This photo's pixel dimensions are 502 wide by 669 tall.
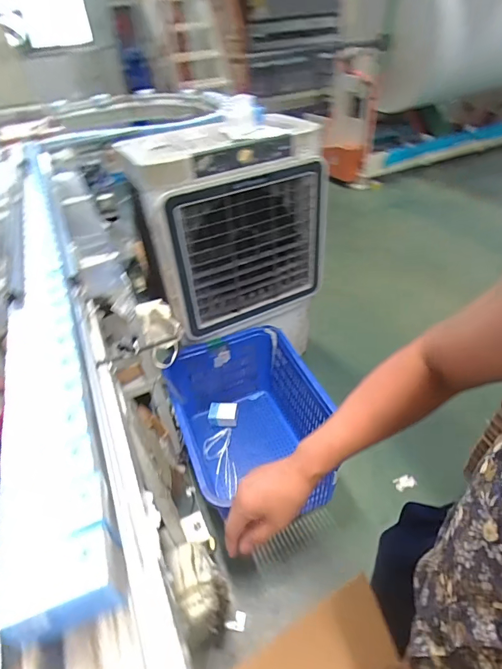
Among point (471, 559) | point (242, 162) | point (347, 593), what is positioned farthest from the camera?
point (242, 162)

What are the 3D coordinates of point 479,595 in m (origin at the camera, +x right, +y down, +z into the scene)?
(0.151, 0.173, 0.256)

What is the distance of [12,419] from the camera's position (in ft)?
2.037

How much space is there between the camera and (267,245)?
156.5 cm

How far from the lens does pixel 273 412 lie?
1.799 meters

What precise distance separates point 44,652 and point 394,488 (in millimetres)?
1334

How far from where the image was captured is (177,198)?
1.257m

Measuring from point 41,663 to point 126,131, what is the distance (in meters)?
2.328

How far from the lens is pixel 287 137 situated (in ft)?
4.300

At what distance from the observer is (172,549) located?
3.749 feet

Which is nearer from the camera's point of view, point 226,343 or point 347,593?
point 347,593

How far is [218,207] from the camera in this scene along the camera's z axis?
4.459 feet

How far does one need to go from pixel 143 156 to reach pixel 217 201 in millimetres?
274

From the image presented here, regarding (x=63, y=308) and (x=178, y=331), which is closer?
(x=63, y=308)

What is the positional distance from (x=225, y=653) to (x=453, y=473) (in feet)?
3.219

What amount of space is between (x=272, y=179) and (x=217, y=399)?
998mm

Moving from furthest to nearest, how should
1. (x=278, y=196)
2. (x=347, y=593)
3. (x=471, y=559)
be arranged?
(x=278, y=196) → (x=347, y=593) → (x=471, y=559)

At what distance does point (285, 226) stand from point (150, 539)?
1278mm

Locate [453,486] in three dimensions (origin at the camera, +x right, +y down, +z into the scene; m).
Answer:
(0.759, 0.572, 1.449)

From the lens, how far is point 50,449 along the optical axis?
555mm

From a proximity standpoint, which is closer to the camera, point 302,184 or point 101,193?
point 302,184

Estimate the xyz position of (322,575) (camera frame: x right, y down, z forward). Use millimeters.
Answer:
(245, 830, 1327)

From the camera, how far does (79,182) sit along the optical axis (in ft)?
6.101
